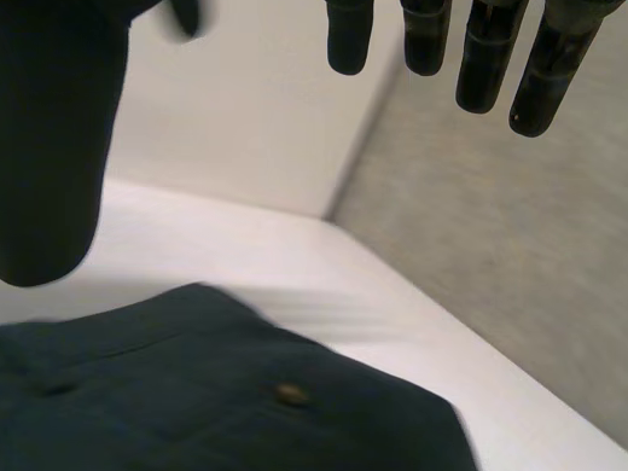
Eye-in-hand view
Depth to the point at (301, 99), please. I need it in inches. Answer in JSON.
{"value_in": 32.0}
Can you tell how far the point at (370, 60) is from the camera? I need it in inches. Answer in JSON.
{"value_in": 33.8}
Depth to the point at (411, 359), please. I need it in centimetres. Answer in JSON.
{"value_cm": 52.4}
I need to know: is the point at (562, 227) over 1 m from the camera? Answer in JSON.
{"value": false}
